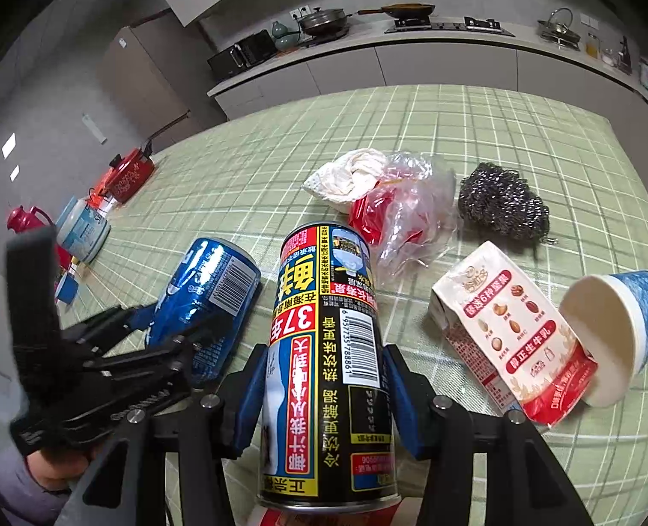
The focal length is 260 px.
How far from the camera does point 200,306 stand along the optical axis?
0.531 feet

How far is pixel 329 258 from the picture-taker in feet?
0.40

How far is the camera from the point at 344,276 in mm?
116

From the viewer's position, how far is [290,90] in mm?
1497

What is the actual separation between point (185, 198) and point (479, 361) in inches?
17.67

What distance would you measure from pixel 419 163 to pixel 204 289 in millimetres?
172

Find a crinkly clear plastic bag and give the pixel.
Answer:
(407, 210)

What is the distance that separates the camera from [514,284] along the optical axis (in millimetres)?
115

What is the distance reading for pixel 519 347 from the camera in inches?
4.01

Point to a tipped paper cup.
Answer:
[613,334]

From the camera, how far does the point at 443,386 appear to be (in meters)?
0.13

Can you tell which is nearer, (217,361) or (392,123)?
(217,361)

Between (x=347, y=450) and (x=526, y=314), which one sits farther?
(x=526, y=314)

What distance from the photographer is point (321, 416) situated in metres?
0.08

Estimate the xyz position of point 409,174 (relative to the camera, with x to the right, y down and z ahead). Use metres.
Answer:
(0.057, -0.061, 0.166)

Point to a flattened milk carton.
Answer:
[510,330]

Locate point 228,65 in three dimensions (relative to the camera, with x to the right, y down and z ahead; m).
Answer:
(-0.721, -1.544, 1.508)

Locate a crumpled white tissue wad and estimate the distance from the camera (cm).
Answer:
[347,176], 21.5 cm

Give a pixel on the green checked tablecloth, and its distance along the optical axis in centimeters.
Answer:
[279,159], 33.4 centimeters

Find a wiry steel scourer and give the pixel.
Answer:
(504, 206)

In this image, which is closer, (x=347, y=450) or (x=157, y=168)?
(x=347, y=450)

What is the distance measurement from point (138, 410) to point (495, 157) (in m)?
0.32

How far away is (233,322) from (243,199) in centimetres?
18.0
